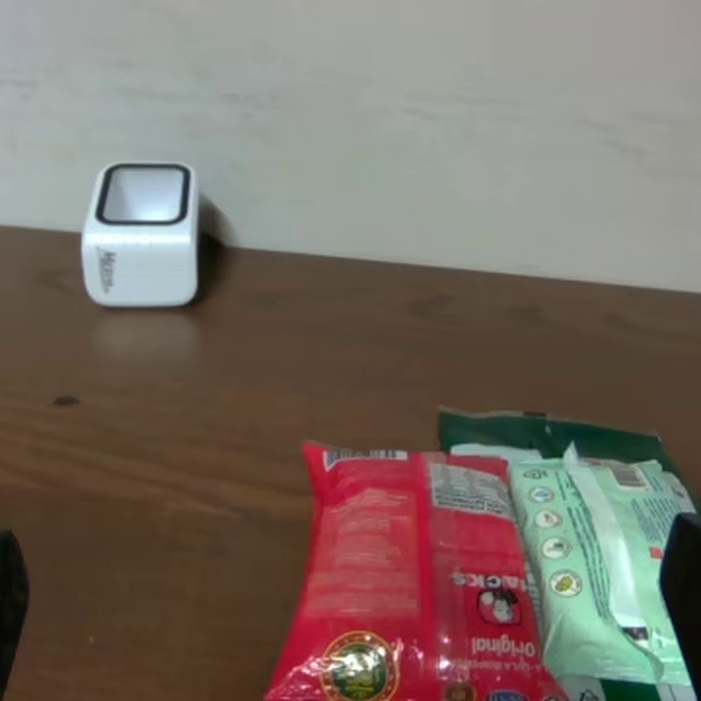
[request] What translation, sideways and vertical only, points the jaws at the red snack bag located at (x=413, y=631)? I need it in m.
[reply] right by 0.030m, then down by 0.122m
[request] side-to-side offset of the white barcode scanner located at (x=141, y=232) from fingertips
I need it in m.
[reply] left by 0.149m
[request] How far is the pale green packet located at (x=600, y=507) displaced sideways from the gripper fingers? I need it in m.
[reply] right by 0.124m
[request] Say the depth of the red snack bag located at (x=413, y=631). I need it in m.
[reply] ~0.234m
[request] Forward gap along the tool axis between gripper tips and the white barcode scanner located at (x=141, y=232)? I need it in m.
[reply] ~0.402m
